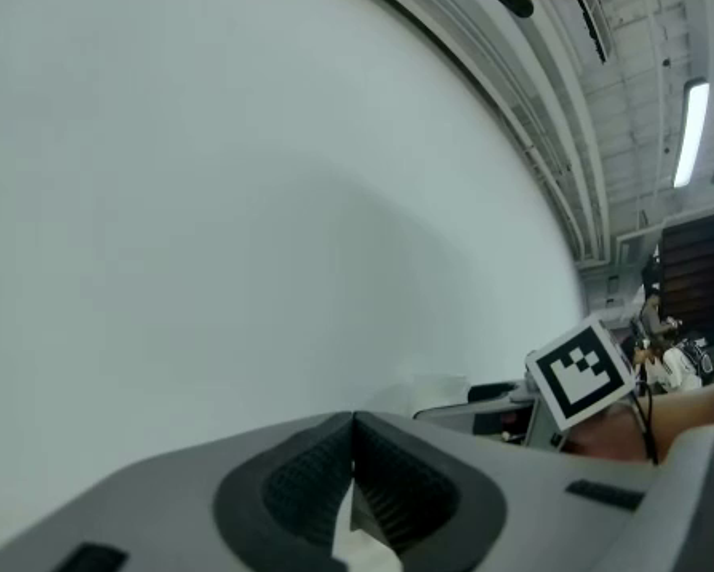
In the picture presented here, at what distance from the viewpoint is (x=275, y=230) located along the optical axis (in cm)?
22.0

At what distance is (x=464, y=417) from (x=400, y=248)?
0.220 metres

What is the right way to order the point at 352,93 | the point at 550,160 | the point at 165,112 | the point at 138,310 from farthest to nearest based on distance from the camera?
1. the point at 550,160
2. the point at 352,93
3. the point at 165,112
4. the point at 138,310

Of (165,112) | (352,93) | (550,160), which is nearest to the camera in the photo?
(165,112)

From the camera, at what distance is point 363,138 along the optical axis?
0.334 meters

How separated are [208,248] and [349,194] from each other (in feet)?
0.582

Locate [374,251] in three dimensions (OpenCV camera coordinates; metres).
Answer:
(0.022, -0.042, 0.293)

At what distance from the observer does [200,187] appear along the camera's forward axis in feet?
0.600

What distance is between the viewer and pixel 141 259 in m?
0.145

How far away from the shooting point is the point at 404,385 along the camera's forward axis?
27.7 centimetres

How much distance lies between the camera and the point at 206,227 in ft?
0.594

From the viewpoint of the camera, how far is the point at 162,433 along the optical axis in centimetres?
12.7

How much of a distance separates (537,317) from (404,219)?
2.292 ft

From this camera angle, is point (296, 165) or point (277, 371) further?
point (296, 165)

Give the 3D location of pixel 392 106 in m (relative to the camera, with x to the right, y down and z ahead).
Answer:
(0.071, -0.356, 0.416)

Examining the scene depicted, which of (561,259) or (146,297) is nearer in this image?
(146,297)

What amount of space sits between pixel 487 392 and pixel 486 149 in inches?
34.43

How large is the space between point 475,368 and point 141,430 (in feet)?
1.485

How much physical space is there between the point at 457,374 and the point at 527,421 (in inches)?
7.59

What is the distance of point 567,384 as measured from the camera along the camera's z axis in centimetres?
13.7

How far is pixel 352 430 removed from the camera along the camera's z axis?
0.316 feet

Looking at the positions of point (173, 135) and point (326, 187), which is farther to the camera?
point (326, 187)

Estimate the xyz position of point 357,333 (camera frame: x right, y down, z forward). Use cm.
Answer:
(0.0, 5.0, 25.2)
